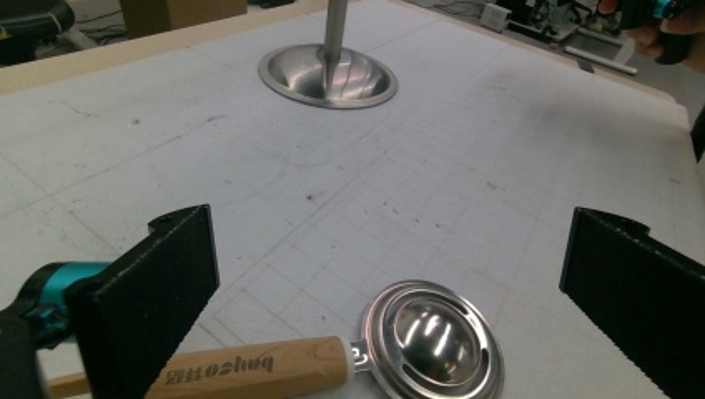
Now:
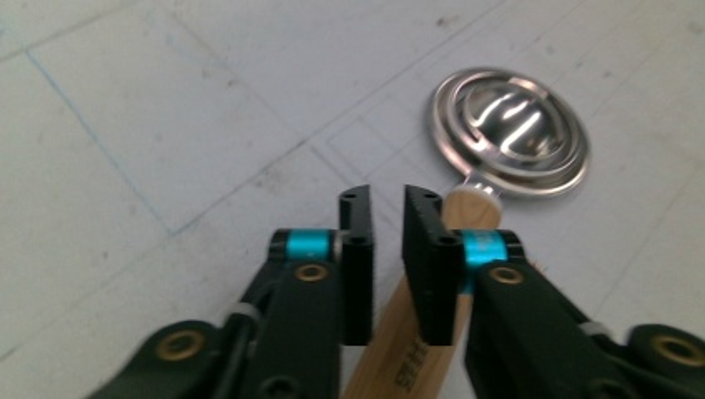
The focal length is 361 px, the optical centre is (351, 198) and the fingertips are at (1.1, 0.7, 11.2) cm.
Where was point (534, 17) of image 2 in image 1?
[381, 186]
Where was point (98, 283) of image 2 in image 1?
out of view
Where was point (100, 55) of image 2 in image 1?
out of view
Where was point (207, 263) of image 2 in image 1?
out of view
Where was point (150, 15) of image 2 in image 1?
[47, 214]
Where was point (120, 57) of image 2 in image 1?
[9, 257]
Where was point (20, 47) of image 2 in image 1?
out of view
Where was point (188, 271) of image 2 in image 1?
out of view
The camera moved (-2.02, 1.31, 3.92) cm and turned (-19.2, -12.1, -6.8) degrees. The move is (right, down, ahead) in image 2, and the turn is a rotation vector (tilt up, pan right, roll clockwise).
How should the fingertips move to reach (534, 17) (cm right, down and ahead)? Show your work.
Match in image 1: (381, 186)
Lens distortion: small
Corrected for the turn = (381, 186) rotated by (19.2, 12.1, 6.8) degrees = (475, 64)
Parallax in x = 475 - 534 = -59 px
Pixels from centre = 475 - 351 = 124 px
Depth = (focal length × move right - pixels from centre × move ahead) / parallax = (361 × (-2.02) - 124 × 3.92) / (-59) = (-729.22 - 486.08) / (-59) = -1215.3 / (-59) = 20.6 cm
Right of the camera ≈ 10.5 cm
Down from the camera ≈ -10.4 cm
From the fingertips = (right, down, depth) - fingertips = (10.5, -10.4, 20.6) - (1.1, 0.7, 11.2) = (9.4, -11.1, 9.4) cm
Is that point where the fingertips would close? no
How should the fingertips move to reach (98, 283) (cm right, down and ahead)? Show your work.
Match in image 1: out of view, so can't triangulate
Depth ≈ 12.0 cm
Right of the camera = (x - centre x) × depth / focal length = (98 - 351) × 12.0 / 361 = -8.4 cm
Down from the camera = (y - centre y) × depth / focal length = (283 - 198) × 12.0 / 361 = 2.8 cm
From the fingertips = (right, down, depth) - fingertips = (-8.4, 2.8, 12.0) - (1.1, 0.7, 11.2) = (-9.5, 2.1, 0.8) cm
Is that point where the fingertips would close? no
